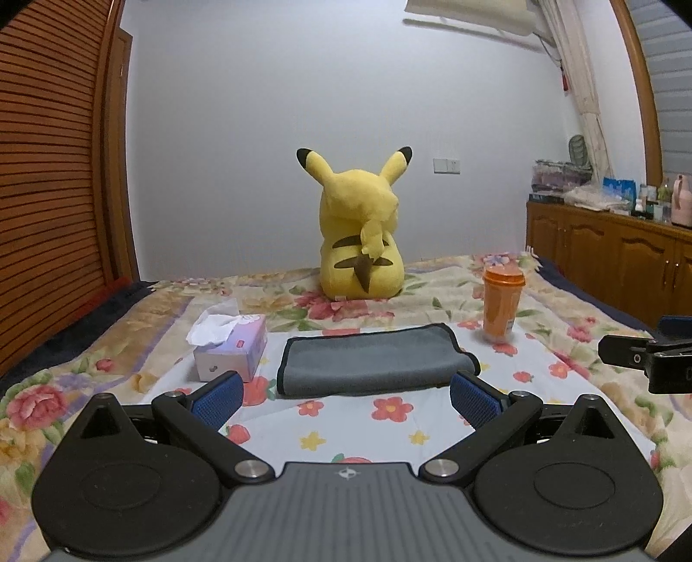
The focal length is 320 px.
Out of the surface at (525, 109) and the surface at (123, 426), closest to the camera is the surface at (123, 426).
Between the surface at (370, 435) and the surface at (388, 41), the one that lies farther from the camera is the surface at (388, 41).
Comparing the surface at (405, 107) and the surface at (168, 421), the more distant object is the surface at (405, 107).
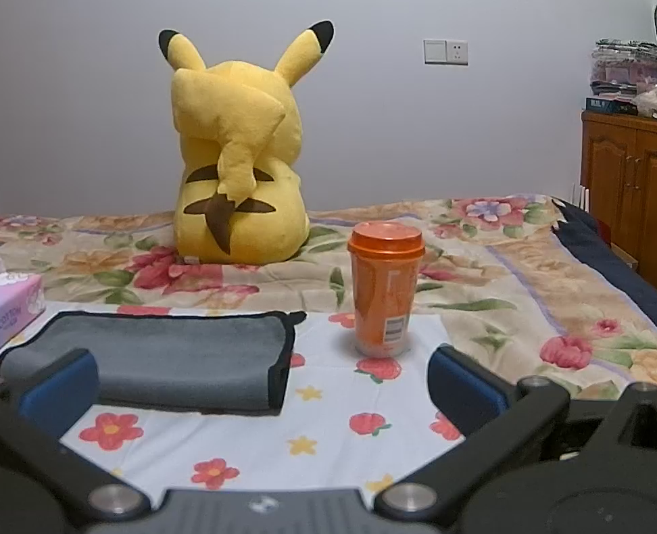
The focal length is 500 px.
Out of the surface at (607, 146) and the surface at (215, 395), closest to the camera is the surface at (215, 395).
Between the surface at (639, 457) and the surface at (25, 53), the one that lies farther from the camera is the surface at (25, 53).
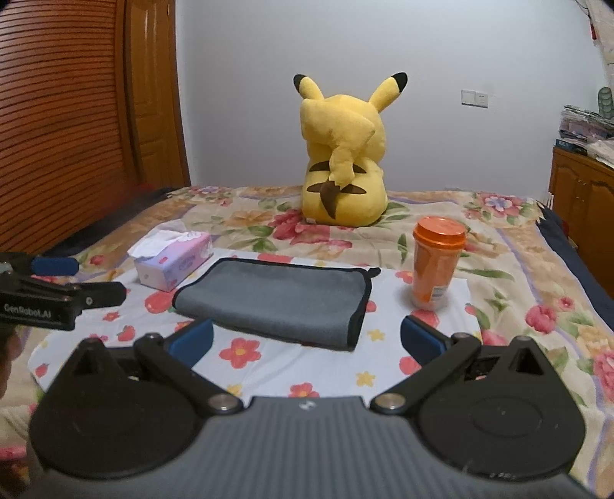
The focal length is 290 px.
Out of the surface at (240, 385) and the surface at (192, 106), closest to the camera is the surface at (240, 385).
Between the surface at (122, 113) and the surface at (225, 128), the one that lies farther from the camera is the surface at (225, 128).
